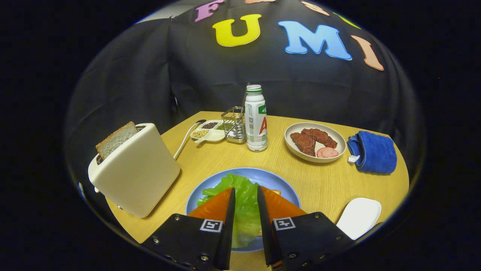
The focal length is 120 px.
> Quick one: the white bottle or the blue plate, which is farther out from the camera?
The white bottle.
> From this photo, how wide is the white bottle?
54 millimeters.
